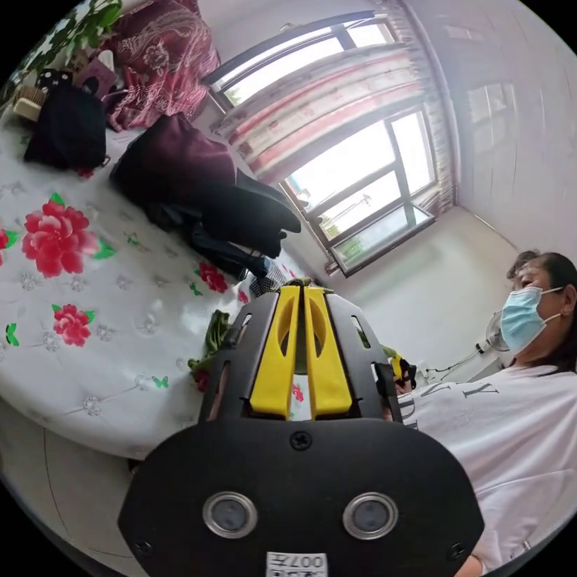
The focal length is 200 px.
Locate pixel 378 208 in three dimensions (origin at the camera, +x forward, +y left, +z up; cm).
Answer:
(259.7, -131.4, 118.0)

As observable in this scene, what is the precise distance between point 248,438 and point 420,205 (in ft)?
10.48

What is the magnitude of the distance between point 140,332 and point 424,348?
2.37 metres

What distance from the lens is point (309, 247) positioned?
2520 millimetres

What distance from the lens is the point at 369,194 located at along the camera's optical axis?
94.94 inches

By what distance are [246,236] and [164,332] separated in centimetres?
43.6

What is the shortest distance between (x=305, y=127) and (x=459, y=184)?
2325 millimetres

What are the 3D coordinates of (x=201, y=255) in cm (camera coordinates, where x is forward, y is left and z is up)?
(74.6, 34.6, 13.0)

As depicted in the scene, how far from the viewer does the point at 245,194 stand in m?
0.62

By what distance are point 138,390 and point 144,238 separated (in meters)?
0.43

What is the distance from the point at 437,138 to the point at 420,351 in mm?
2518

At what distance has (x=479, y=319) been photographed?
5.051 feet

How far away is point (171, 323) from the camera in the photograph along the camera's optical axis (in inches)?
17.92

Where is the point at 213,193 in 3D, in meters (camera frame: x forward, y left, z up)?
(0.576, 0.244, 0.301)

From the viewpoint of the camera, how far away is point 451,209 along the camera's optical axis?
225.3cm

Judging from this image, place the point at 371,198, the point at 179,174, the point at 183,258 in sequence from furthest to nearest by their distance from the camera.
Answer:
1. the point at 371,198
2. the point at 183,258
3. the point at 179,174

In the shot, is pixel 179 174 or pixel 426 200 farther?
pixel 426 200

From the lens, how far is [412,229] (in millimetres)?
2188

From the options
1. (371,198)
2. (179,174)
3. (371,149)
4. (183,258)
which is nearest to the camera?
(179,174)

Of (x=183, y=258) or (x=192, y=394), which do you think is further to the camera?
(x=183, y=258)

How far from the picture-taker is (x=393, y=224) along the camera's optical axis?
8.645ft

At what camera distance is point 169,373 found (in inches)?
14.49

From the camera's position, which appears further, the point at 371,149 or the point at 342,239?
the point at 342,239
